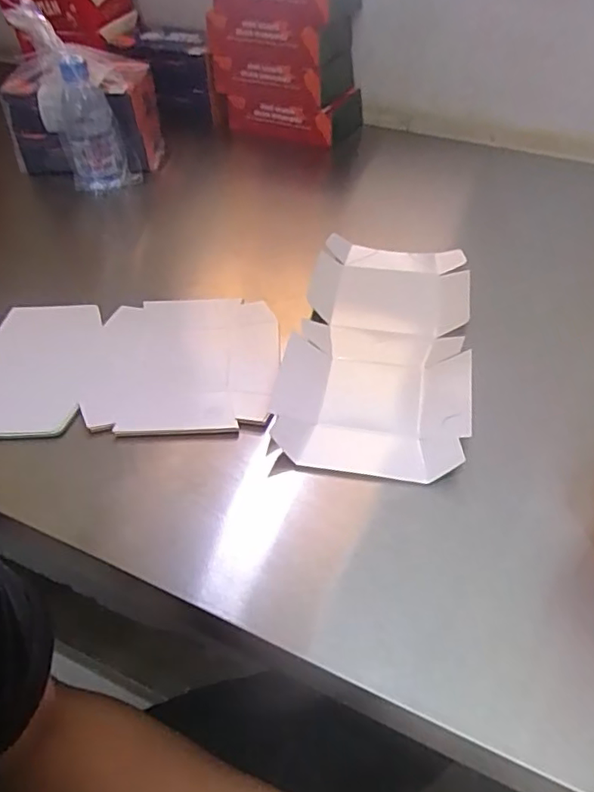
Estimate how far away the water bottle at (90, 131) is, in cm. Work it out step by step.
Edge pixels: (66, 54), (107, 191)
Physical size ≈ 19.2 cm
Apparent size = √((107 - 66)² + (191 - 54)²) = 143 px
Focal length ≈ 600 px
Distance from the camera = focal length × physical size / apparent size = 600 × 19.2 / 143 = 80.6 cm
